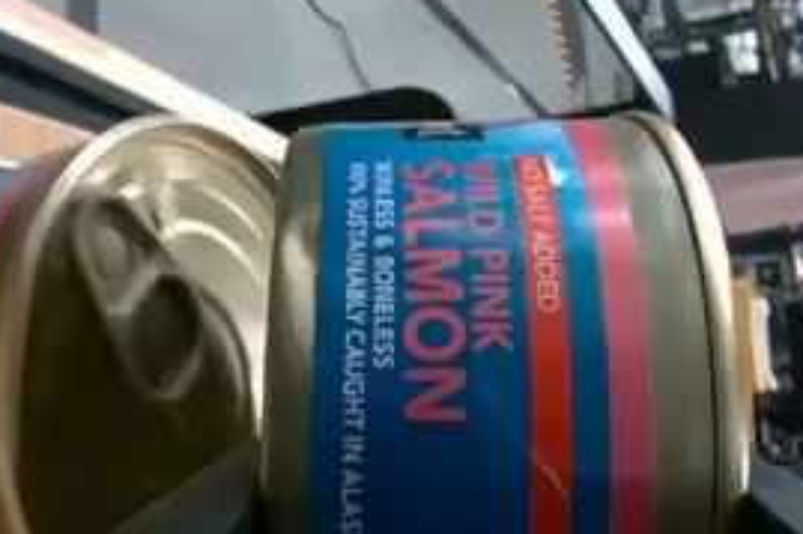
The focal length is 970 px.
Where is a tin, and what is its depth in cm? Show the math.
Pixel: (502, 443)
Endpoints: (264, 450), (747, 450)
Apparent size = 747 - 264 = 483 px
Actual size: about 4.5 cm
Distance from the camera = focal length * actual size / apparent size = 970 * 4.5 / 483 = 9.0 cm
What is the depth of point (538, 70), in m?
4.096
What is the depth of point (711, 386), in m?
0.090
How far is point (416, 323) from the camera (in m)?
0.091
